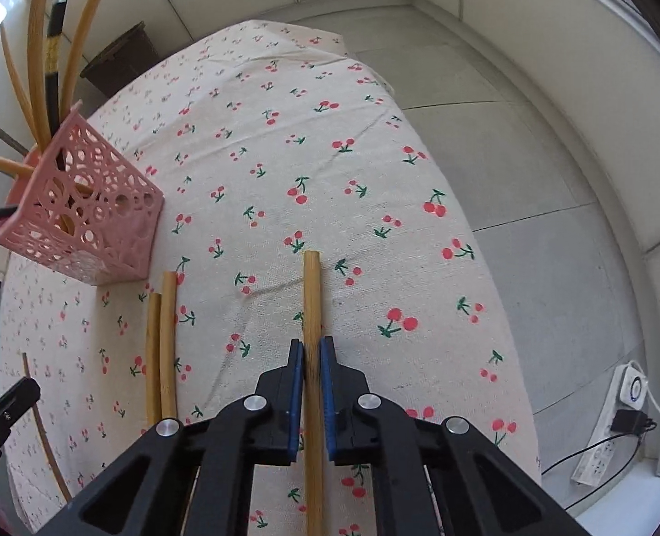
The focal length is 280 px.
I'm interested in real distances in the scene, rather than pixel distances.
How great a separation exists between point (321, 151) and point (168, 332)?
14.2 cm

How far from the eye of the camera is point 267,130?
181 mm

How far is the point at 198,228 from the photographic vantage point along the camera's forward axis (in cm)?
16.3

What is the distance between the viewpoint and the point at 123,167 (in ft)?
0.443

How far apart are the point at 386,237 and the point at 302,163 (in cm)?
7.1

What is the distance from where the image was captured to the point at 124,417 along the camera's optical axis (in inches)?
5.06

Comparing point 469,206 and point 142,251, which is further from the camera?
point 469,206

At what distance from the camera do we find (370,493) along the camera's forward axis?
100 millimetres

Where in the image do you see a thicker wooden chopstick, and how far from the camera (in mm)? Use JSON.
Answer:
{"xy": [312, 292], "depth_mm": 131}

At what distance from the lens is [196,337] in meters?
0.139

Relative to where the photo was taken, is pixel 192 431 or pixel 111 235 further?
pixel 111 235

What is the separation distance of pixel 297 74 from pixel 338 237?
6.58 inches

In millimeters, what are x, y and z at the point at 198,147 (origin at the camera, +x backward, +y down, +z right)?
(-188, -94, -100)

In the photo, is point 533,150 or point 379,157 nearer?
point 379,157

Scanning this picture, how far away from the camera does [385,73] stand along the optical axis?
1.848 ft

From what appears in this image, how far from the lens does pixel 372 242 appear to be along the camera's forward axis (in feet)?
0.460

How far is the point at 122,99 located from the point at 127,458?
17.33 inches

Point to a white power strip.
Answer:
(611,426)

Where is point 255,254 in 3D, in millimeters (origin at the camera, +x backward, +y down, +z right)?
(-149, -8, -40)
